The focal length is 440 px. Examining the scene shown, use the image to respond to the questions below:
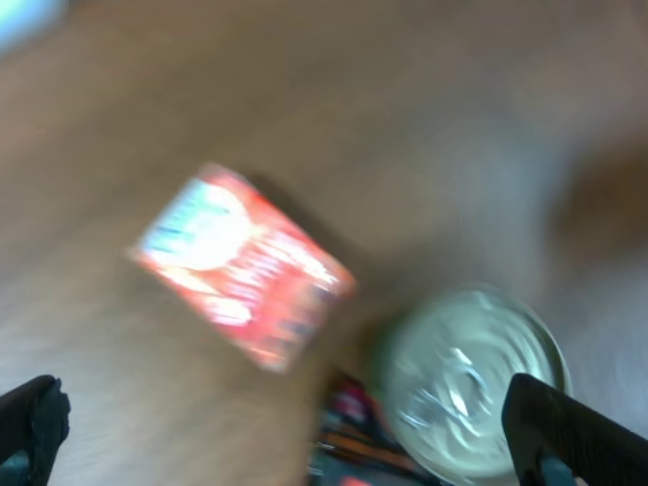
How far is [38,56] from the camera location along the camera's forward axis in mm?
203

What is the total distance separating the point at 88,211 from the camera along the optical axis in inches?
7.73

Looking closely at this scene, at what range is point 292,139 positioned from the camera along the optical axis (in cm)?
21.7

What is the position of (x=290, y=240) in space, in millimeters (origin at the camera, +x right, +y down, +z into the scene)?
(-14, -1, 180)

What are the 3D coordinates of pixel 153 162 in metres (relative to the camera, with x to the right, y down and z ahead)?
(-0.083, -0.039, 0.205)

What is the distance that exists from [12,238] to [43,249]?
1.5 cm

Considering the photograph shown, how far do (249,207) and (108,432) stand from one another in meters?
0.117

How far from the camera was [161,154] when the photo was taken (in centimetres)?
20.6

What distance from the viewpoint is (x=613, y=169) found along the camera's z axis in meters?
0.243

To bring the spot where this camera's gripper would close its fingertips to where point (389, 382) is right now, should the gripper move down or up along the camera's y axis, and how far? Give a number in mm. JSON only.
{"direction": "down", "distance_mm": 21}

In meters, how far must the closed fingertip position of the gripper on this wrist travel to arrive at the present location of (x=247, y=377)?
0.109

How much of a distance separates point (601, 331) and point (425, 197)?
0.357ft

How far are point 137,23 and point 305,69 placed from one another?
0.292 feet

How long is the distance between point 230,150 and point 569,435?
178 millimetres

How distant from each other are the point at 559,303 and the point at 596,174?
2.82 inches

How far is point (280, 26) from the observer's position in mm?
226

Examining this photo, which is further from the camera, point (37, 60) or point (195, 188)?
point (37, 60)

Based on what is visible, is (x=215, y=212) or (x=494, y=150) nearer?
(x=215, y=212)

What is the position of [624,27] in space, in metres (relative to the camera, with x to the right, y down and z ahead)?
(0.167, -0.120, 0.258)

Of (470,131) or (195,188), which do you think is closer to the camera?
(195,188)

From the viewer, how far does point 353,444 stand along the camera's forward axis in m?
0.189

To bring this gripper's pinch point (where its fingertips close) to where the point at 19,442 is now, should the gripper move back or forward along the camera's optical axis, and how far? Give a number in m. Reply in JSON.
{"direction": "back", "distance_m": 0.019}

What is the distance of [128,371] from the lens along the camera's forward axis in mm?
189

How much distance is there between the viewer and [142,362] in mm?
190

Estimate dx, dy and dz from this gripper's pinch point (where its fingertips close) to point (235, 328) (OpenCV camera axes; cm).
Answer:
(-2.6, 0.0, 7.6)
